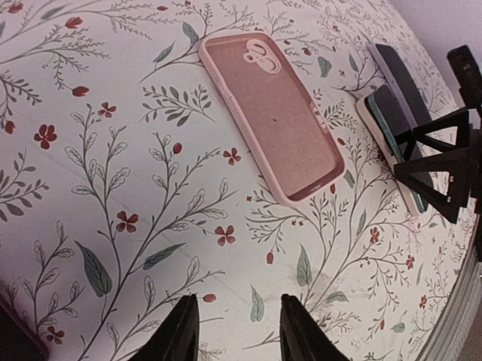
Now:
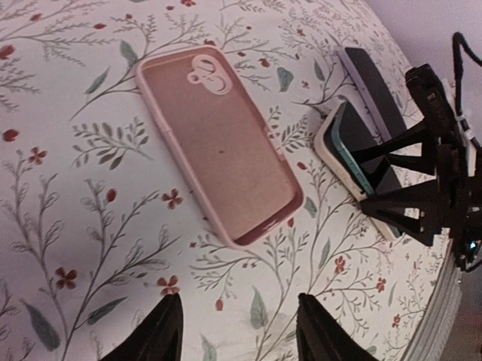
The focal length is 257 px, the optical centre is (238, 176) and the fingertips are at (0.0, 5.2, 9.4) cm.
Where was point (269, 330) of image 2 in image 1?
[313, 289]
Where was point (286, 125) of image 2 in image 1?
[327, 105]
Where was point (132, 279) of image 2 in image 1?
[192, 226]
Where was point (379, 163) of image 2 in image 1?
[406, 148]
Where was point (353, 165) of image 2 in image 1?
[389, 135]
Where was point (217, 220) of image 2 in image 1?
[273, 176]
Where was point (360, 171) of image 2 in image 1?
[395, 142]
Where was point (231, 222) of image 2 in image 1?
[283, 180]
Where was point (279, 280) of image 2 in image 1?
[323, 240]
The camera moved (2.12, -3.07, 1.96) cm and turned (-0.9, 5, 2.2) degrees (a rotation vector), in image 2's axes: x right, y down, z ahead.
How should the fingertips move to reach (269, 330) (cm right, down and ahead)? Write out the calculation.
Match in image 1: (313, 289)
Lens distortion: too large to triangulate
Depth by eye ≈ 16.2 cm
Right of the camera ≈ 2.3 cm
Down from the camera ≈ 11.1 cm
Offset = (right, down, depth) - fingertips = (2.3, 11.1, 16.2) - (0.0, 5.2, 9.4) = (2.3, 5.9, 6.8) cm
Would closing now pinch that exact spot? no
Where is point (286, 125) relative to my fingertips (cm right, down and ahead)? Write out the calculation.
Match in image 1: (327, 105)
Lens distortion: too large to triangulate
Depth by eye ≈ 21.8 cm
Right of the camera ≈ 4.2 cm
Down from the camera ≈ -4.5 cm
Offset = (right, down, depth) - fingertips = (4.2, -4.5, 21.8) - (0.0, 5.2, 9.4) = (4.2, -9.7, 12.4) cm
Would closing now pinch that exact spot? no
